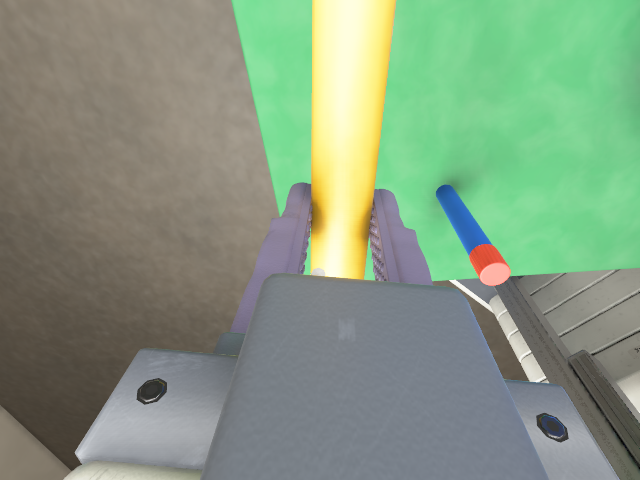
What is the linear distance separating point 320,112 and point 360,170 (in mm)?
26

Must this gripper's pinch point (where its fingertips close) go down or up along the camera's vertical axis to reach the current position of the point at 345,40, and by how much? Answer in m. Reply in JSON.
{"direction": "up", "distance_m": 0.044}

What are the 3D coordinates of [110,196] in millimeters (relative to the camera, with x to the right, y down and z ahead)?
(-790, -164, 1260)

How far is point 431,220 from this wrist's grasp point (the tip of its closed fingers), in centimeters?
29.2

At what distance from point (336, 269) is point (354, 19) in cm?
9.7

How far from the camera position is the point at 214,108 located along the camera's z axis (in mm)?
1066

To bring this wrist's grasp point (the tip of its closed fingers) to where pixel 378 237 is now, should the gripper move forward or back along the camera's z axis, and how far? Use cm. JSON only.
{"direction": "back", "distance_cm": 3.9}

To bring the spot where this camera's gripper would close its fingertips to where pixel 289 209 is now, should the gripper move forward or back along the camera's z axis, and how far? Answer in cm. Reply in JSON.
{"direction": "back", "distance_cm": 3.0}

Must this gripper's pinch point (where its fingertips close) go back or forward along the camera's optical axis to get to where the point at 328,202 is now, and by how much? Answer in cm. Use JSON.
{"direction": "back", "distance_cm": 2.8}

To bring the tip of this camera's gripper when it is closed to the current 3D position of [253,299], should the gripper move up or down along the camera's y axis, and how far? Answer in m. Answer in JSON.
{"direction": "down", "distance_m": 0.036}

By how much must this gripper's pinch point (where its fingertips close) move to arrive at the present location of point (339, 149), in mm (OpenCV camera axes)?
(-3, -15, -42)

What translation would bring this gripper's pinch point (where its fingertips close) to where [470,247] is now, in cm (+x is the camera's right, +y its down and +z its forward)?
(12.3, 2.6, 13.0)

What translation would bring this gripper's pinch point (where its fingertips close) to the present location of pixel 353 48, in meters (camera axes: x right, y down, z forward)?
(0.000, -0.042, -0.060)

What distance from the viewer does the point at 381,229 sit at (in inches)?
5.08

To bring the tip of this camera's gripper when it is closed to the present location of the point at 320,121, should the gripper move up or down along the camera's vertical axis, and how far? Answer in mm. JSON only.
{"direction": "up", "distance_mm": 25}

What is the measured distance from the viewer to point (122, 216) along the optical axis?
1.304 metres

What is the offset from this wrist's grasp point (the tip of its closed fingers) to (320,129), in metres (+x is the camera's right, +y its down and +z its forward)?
(-0.010, -0.022, -0.041)

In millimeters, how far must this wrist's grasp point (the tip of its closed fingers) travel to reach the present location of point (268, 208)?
1102

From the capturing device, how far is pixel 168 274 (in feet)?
4.750

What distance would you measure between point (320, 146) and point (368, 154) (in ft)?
0.062
